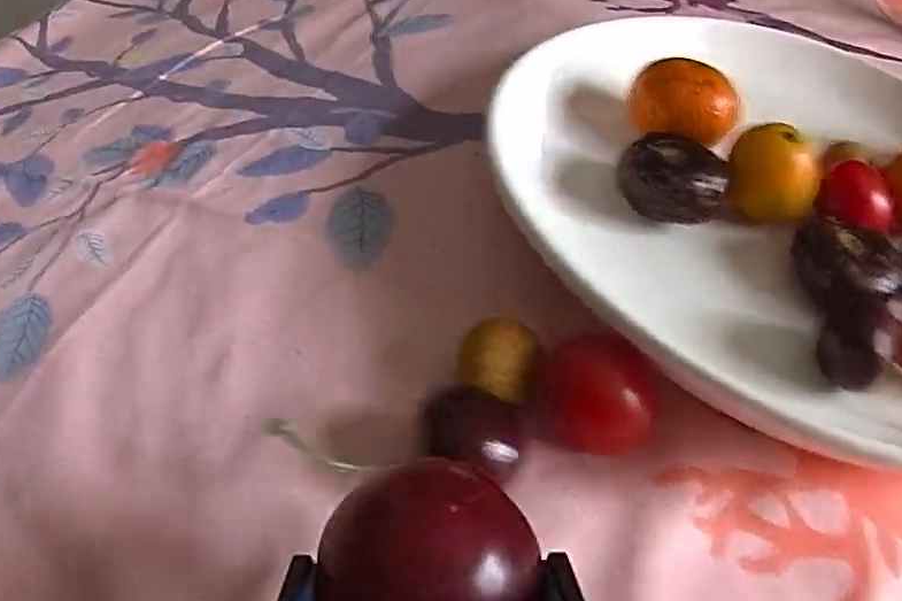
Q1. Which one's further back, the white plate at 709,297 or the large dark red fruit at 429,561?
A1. the white plate

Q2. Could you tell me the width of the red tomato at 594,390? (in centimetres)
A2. 3.1cm

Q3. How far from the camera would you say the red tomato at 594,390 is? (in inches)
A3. 6.8in

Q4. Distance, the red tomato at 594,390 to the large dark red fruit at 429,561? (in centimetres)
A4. 8.2cm

